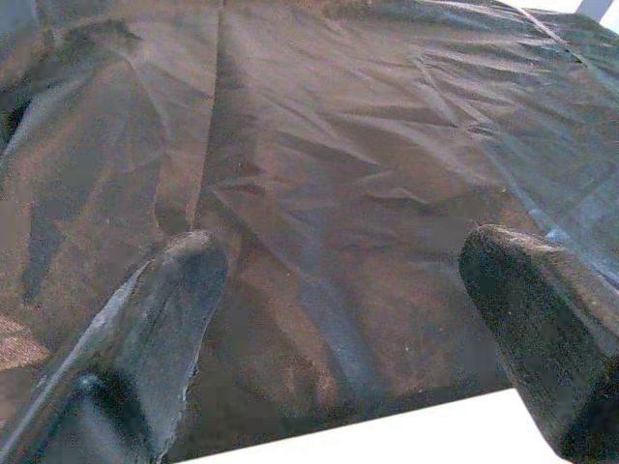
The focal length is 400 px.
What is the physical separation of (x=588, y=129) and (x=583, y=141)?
2.4cm

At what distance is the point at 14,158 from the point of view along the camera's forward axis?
0.165 meters

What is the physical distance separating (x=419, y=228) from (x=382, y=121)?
3.37 inches

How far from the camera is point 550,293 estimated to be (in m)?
0.069

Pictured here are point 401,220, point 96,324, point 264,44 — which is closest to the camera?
point 96,324

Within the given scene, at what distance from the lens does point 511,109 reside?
0.943ft

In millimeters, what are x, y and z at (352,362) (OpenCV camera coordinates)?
(14, 50, 147)

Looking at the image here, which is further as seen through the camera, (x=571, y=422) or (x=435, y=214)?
(x=435, y=214)

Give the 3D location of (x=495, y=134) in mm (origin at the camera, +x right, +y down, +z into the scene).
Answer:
(120, -65, 259)

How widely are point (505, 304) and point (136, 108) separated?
0.205 metres

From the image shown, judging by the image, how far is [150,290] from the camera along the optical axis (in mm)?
67

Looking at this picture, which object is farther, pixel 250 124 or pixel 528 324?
pixel 250 124

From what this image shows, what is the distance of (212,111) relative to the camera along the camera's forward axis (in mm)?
225

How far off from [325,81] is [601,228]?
190mm

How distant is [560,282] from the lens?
0.068m

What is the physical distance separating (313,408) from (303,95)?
0.187 metres

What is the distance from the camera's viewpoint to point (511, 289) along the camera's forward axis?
0.081 metres

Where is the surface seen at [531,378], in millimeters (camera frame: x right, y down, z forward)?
(42, 28, 75)

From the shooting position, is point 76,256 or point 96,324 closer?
point 96,324

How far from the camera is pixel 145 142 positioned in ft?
0.652

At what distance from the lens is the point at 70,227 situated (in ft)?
0.514

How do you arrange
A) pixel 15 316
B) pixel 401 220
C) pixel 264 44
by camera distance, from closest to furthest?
1. pixel 15 316
2. pixel 401 220
3. pixel 264 44

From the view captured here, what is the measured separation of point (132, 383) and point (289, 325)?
0.314 ft
